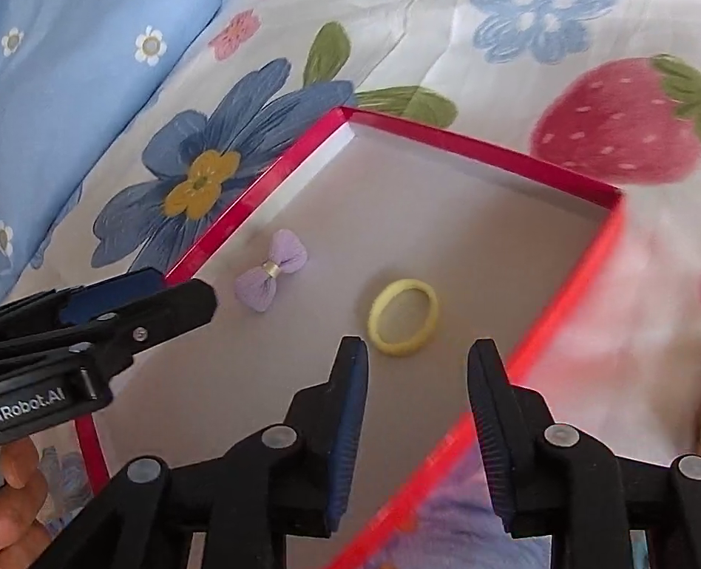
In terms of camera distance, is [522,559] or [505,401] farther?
[522,559]

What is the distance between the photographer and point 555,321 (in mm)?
164

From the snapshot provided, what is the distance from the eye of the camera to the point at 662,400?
13.9cm

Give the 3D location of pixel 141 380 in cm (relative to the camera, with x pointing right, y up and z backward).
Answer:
(-14.5, -6.9, -28.8)

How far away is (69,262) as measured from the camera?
42.0 centimetres

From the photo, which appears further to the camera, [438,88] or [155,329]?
[438,88]

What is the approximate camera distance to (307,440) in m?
0.08

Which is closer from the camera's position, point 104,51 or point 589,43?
point 589,43

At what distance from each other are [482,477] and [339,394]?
0.318 ft

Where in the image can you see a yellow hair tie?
(404, 307)

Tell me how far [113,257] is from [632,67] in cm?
44.6

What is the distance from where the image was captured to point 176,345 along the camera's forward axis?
0.29 metres

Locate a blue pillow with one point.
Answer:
[29, 21]

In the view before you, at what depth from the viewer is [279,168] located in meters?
0.30

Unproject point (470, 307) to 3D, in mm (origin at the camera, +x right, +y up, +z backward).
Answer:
(55, -11, -204)

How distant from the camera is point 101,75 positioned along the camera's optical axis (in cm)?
48.3

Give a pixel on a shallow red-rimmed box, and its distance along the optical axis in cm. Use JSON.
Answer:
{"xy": [499, 269], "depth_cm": 20.5}

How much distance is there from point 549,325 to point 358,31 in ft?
1.06

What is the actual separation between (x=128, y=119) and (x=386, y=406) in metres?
0.53

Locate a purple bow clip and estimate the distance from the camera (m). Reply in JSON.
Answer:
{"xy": [271, 281], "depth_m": 0.260}

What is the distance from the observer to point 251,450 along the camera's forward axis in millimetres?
79
